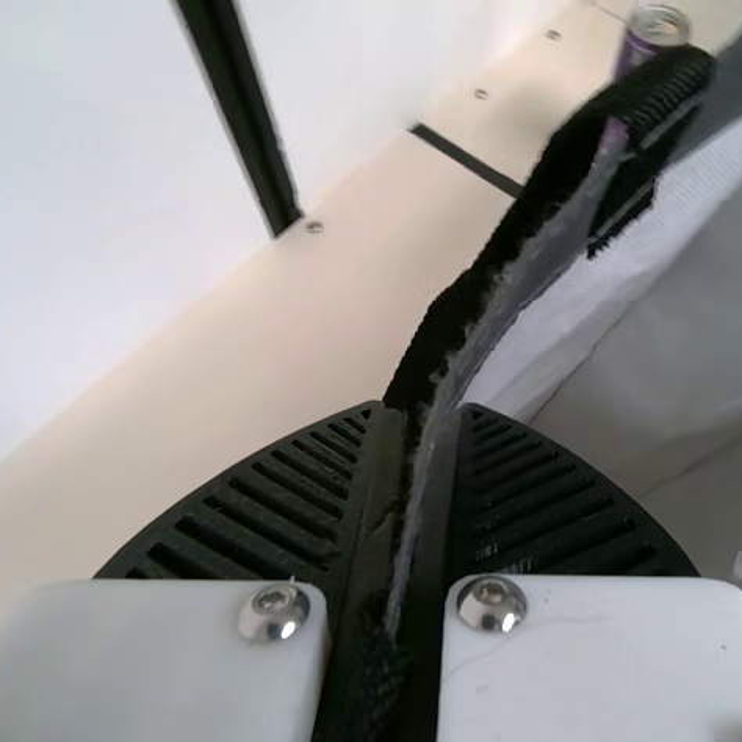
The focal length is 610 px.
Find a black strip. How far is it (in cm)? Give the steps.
Location: (241, 126)
Edge pixels: (224, 119), (264, 102)
Apparent size = sqrt((264 - 224)**2 + (119 - 102)**2) = 43 px
Actual size ~ 3.5 cm
Depth = focal length * actual size / apparent size = 610 * 3.5 / 43 = 49.7 cm
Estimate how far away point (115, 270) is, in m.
0.475
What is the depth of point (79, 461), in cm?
50.3
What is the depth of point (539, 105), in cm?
68.1
